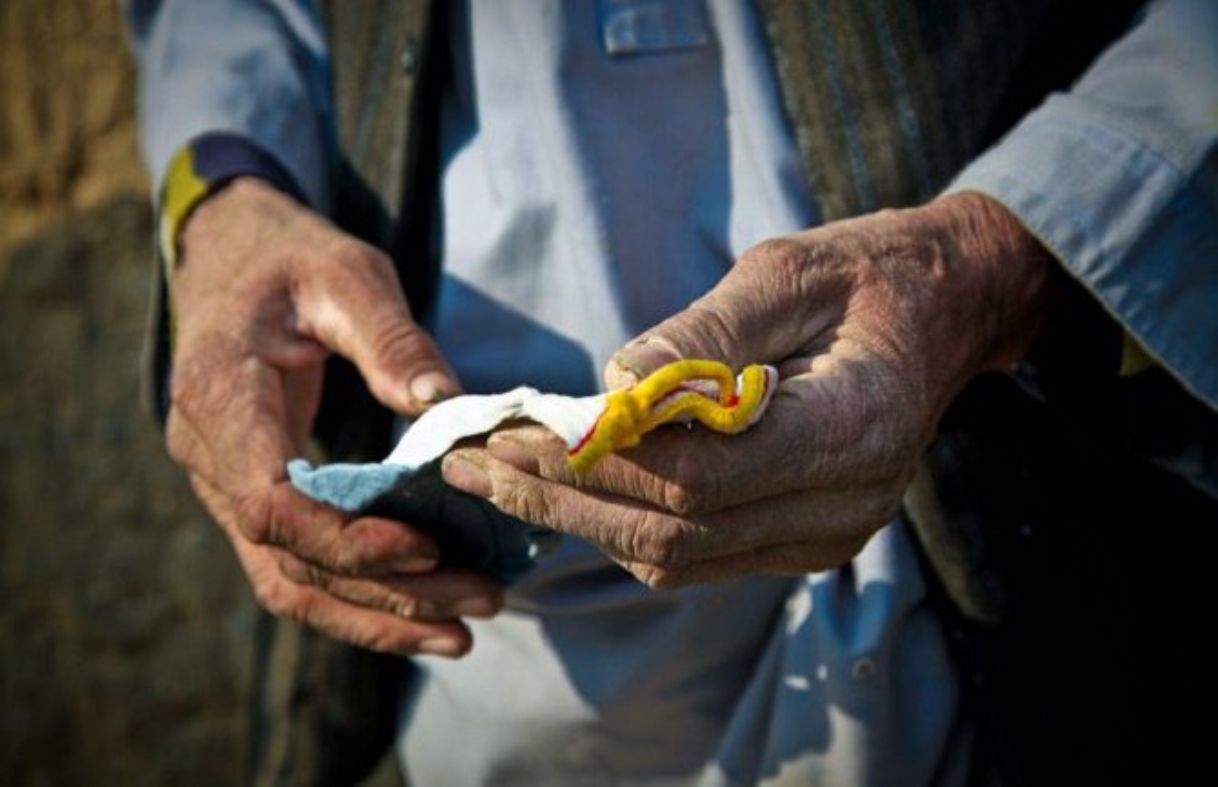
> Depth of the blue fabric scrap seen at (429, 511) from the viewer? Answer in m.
0.484 m
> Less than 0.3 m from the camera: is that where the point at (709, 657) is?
no
